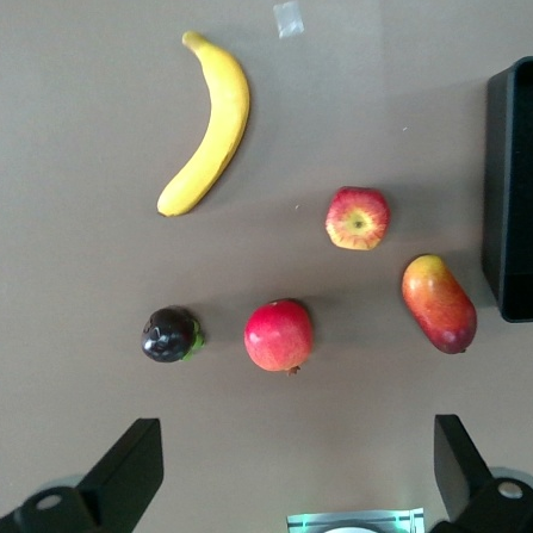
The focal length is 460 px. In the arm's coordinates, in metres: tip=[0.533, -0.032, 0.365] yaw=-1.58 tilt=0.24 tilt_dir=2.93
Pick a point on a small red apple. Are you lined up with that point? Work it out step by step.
Small red apple: pixel (359, 211)
Spot straight below the gripper: (334, 214)
Offset right in the picture ≈ 0.026 m
Offset up in the picture ≈ 0.003 m
Picture right, in the arm's axes = (cos(yaw), sin(yaw)) = (cos(-1.58), sin(-1.58)) = (-0.009, -1.000)
Picture up, in the arm's axes = (-sin(yaw), cos(yaw)) = (1.000, -0.009)
Move = offset right × picture right + offset up × picture up = 0.026 × (-0.009, -1.000) + 0.003 × (1.000, -0.009) = (0.003, -0.026) m
New position = tip + move = (0.533, -0.032) + (0.003, -0.026) = (0.536, -0.058) m
Length of the move = √(0.003² + (-0.026)²) = 0.026 m
Lined up (within 0.02 m)? 0.026 ≥ 0.02, so no
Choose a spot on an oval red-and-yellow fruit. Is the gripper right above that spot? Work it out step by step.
Oval red-and-yellow fruit: pixel (437, 299)
Spot straight below the gripper: (334, 214)
Offset right in the picture ≈ 0.109 m
Offset up in the picture ≈ -0.098 m
Picture right, in the arm's axes = (cos(yaw), sin(yaw)) = (cos(-1.58), sin(-1.58)) = (-0.009, -1.000)
Picture up, in the arm's axes = (-sin(yaw), cos(yaw)) = (1.000, -0.009)
Move = offset right × picture right + offset up × picture up = 0.109 × (-0.009, -1.000) + (-0.098) × (1.000, -0.009) = (-0.099, -0.108) m
New position = tip + move = (0.533, -0.032) + (-0.099, -0.108) = (0.434, -0.140) m
Length of the move = √((-0.099)² + (-0.108)²) = 0.147 m
Lined up (within 0.02 m)? 0.147 ≥ 0.02, so no
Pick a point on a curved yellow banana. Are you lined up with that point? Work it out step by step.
Curved yellow banana: pixel (192, 181)
Spot straight below the gripper: (334, 214)
Offset right in the picture ≈ -0.146 m
Offset up in the picture ≈ 0.032 m
Picture right, in the arm's axes = (cos(yaw), sin(yaw)) = (cos(-1.58), sin(-1.58)) = (-0.009, -1.000)
Picture up, in the arm's axes = (-sin(yaw), cos(yaw)) = (1.000, -0.009)
Move = offset right × picture right + offset up × picture up = -0.146 × (-0.009, -1.000) + 0.032 × (1.000, -0.009) = (0.033, 0.146) m
New position = tip + move = (0.533, -0.032) + (0.033, 0.146) = (0.566, 0.114) m
Length of the move = √(0.033² + 0.146²) = 0.150 m
Lined up (within 0.02 m)? 0.150 ≥ 0.02, so no
